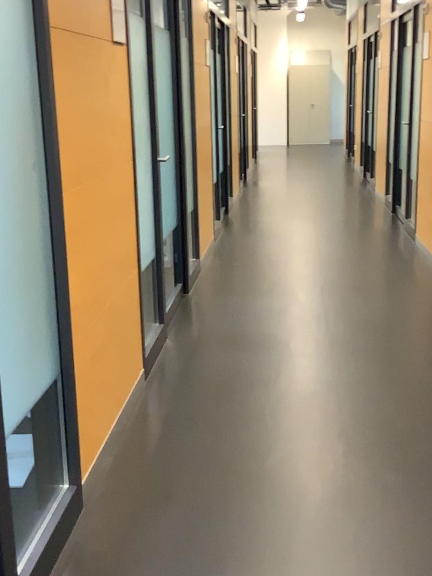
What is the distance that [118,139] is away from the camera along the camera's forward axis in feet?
9.40

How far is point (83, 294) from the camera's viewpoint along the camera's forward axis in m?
2.50

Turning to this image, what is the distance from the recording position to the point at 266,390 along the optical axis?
136 inches

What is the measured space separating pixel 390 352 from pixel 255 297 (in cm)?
129

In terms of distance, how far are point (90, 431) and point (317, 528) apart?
0.84 meters

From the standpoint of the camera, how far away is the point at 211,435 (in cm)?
303

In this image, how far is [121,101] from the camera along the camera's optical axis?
288cm

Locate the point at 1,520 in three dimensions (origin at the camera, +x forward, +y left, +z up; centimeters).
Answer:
(184, 53, -57)

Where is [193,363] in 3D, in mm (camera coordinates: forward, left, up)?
(3849, 116, -391)

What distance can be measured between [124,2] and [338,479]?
85.6 inches

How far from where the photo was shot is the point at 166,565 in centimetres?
222

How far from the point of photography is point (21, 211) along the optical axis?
2.05 meters

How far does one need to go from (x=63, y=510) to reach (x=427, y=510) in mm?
1187

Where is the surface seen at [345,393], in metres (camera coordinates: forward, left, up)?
(3.38, -0.59, -0.48)

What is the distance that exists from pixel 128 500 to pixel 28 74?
1458mm

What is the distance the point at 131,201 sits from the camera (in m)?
3.21

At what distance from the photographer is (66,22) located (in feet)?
7.51
